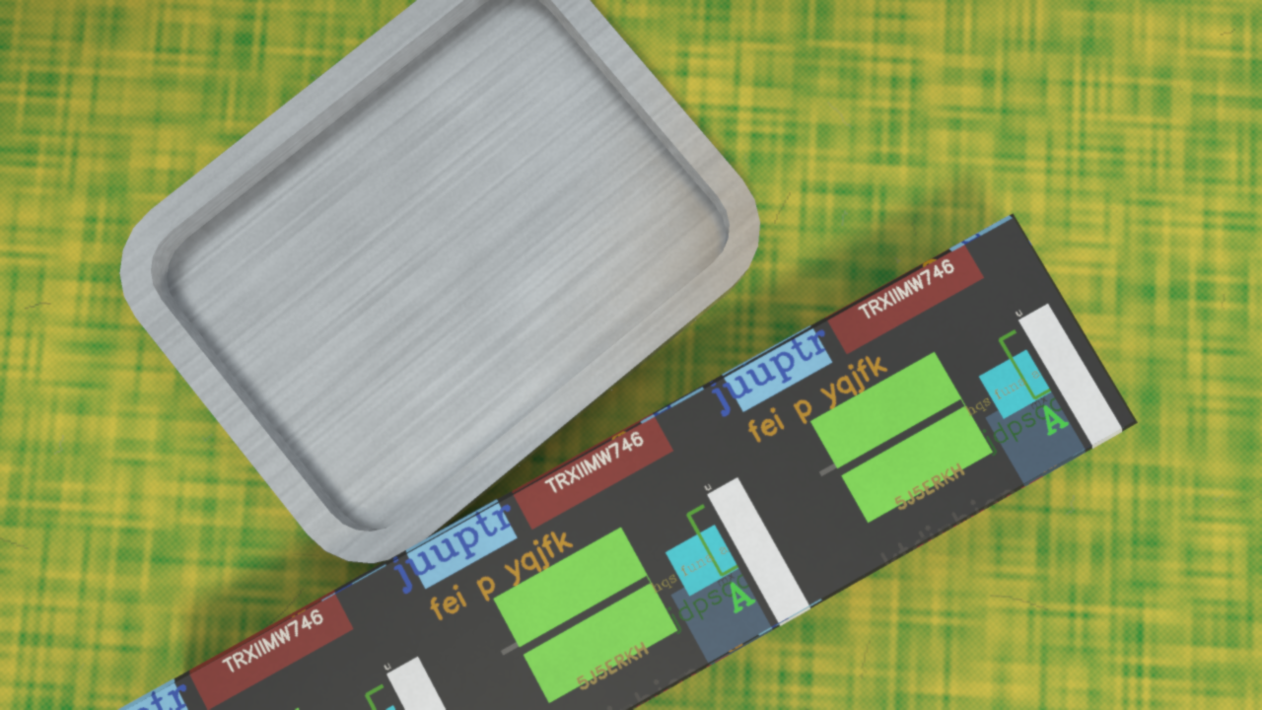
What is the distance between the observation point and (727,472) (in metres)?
0.22

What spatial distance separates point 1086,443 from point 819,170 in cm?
8.6

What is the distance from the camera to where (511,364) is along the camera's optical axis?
251 mm

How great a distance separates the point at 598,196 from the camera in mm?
255

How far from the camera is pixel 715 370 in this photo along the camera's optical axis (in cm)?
25.4

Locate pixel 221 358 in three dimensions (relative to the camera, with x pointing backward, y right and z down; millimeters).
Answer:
(-251, -92, 1)

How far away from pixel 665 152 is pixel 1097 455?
11.9cm

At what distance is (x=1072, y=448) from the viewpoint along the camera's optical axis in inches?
8.52

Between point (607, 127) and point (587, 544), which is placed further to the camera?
point (607, 127)

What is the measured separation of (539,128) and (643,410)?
0.225 ft

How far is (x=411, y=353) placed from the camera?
0.824ft

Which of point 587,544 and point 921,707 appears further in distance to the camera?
point 921,707

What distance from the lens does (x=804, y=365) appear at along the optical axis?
218mm

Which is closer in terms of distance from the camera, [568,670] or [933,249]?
[568,670]

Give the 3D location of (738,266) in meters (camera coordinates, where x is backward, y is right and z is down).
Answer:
(-0.244, 0.024, -0.019)

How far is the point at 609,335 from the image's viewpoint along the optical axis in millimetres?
252

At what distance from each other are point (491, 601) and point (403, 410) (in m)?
0.06

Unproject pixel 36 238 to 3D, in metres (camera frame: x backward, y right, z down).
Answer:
(-0.257, -0.136, -0.027)

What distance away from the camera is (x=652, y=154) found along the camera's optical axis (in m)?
0.26

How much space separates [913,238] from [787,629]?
0.306 ft

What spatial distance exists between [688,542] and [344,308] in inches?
3.80
